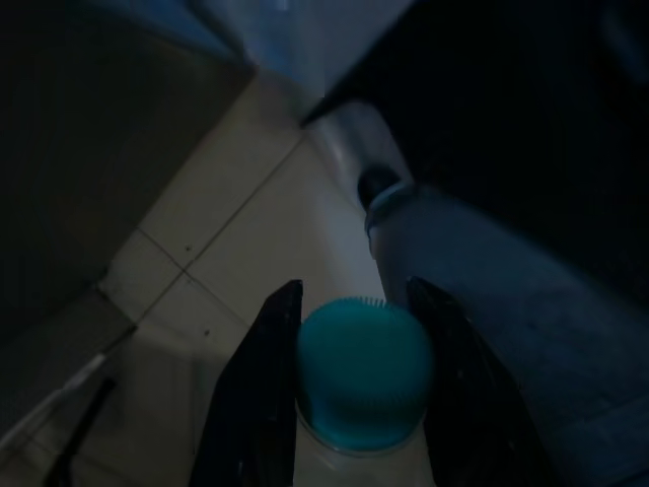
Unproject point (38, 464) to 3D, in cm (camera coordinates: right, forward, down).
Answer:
(-63.1, 88.5, 48.4)

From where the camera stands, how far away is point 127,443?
0.858 metres

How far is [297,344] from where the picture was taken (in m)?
0.083

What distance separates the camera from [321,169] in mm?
626

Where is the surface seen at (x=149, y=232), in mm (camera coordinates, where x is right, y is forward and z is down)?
(-304, 704, -20)

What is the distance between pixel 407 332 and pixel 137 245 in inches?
28.36

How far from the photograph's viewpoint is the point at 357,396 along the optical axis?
7.4 cm

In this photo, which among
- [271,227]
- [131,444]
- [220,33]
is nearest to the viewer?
[220,33]

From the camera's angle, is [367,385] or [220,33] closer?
[367,385]

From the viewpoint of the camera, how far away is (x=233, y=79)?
20.75 inches

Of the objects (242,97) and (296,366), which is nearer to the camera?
(296,366)

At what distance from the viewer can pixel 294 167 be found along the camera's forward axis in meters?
0.630

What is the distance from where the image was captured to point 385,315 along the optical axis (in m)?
0.087

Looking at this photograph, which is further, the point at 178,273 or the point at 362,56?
the point at 178,273

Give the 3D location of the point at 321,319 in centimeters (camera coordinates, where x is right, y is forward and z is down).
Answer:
(-0.1, 8.6, 1.6)

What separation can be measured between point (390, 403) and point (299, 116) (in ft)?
1.865

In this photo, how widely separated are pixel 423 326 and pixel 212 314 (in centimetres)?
70.1

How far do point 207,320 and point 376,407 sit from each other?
720 millimetres

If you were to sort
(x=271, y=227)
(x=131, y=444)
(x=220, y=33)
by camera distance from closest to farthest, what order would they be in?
1. (x=220, y=33)
2. (x=271, y=227)
3. (x=131, y=444)

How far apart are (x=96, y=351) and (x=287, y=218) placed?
39.4 cm

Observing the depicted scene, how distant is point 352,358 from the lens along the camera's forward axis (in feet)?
0.255

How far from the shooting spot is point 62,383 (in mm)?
598
